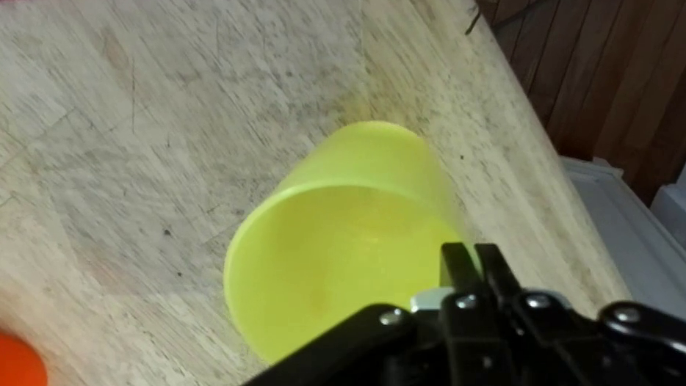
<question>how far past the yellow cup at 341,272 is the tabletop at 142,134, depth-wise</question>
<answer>about 45 millimetres</answer>
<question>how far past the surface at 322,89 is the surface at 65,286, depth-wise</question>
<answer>about 64 millimetres</answer>
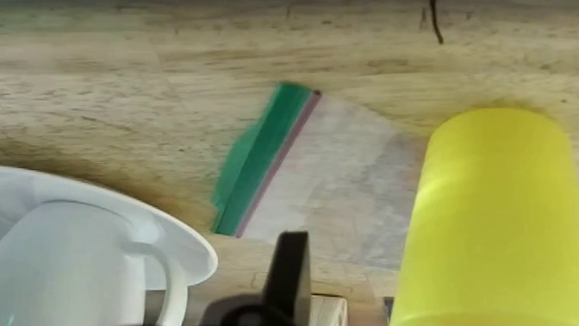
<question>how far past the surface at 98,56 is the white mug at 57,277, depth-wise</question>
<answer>about 75 millimetres</answer>
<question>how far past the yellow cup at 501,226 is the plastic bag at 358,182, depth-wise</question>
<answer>about 106 millimetres</answer>
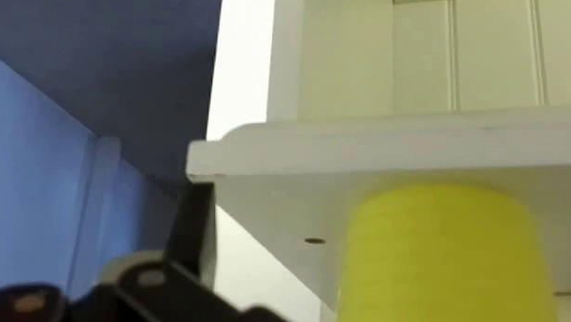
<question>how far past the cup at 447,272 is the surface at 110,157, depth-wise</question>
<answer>about 3577 millimetres</answer>
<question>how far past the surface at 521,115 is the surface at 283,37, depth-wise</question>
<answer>about 60 millimetres</answer>
